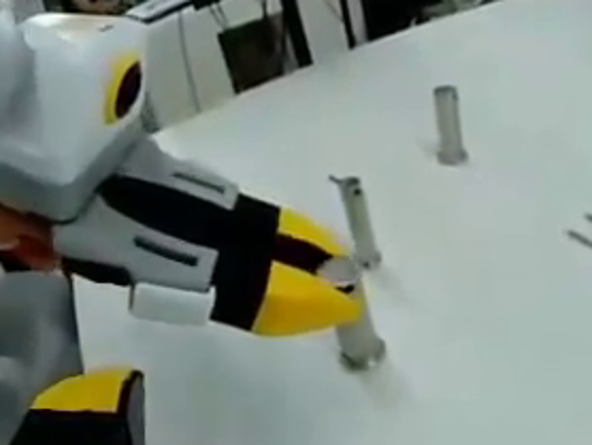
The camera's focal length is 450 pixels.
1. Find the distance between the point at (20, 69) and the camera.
About 12.3 cm.
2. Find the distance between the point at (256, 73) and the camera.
About 216.5 cm.
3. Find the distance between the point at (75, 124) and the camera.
About 13.9 cm.
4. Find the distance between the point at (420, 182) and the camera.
About 35.5 cm.
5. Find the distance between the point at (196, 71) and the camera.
About 204.0 cm.
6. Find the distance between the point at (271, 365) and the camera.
About 25.1 cm.
